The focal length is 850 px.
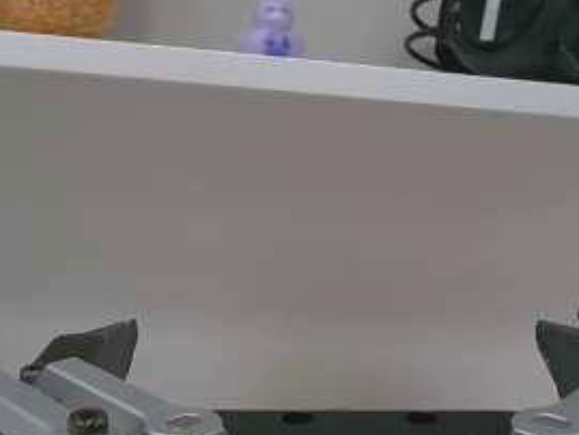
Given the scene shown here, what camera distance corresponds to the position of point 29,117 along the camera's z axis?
658 millimetres

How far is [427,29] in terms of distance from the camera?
653 millimetres

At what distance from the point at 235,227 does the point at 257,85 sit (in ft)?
0.854

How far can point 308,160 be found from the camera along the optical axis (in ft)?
2.260

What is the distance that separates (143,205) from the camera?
2.226 feet

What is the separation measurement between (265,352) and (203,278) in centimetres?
8.0

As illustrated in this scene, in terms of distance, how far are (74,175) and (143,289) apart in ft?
0.350

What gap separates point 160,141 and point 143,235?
7.7 centimetres

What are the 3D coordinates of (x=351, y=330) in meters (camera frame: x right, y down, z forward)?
(0.052, 0.093, 0.714)

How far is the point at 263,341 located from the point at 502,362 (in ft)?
0.681

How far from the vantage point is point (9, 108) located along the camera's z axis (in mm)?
655

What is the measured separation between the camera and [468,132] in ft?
2.303

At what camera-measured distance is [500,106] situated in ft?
1.513

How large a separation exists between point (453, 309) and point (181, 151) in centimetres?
26.4

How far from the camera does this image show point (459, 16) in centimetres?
52.6

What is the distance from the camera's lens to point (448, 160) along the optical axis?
703mm

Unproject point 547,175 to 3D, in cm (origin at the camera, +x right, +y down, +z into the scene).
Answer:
(22.0, -3.6, 71.6)

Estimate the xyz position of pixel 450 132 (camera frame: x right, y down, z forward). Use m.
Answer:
(0.135, -0.071, 0.700)
